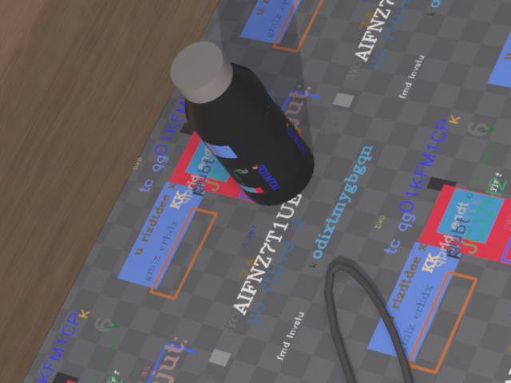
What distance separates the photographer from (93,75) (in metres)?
2.307

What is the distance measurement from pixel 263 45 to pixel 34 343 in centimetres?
106.5

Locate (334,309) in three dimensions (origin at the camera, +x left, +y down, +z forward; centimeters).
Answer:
(-4.2, 6.3, 101.9)

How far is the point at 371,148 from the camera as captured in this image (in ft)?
3.497

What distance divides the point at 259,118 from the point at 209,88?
3.9cm

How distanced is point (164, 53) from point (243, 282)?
1.245 meters

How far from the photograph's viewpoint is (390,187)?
3.438 ft

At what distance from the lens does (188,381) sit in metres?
1.037

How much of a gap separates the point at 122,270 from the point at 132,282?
1.2 cm

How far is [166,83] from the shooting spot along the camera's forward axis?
88.70 inches

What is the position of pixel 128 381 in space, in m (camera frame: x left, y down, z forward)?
(0.070, 0.104, 1.053)

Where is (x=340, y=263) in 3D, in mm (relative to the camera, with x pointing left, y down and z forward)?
(-46, 39, 1031)

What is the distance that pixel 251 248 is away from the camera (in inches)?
41.92

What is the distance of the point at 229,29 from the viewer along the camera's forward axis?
45.37 inches

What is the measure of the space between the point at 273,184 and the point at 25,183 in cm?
123.9

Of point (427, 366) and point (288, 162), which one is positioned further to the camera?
point (288, 162)

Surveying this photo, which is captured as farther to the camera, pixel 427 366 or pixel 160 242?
pixel 160 242

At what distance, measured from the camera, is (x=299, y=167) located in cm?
106.0

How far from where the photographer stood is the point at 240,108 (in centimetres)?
100.7

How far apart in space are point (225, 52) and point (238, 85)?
0.466 ft
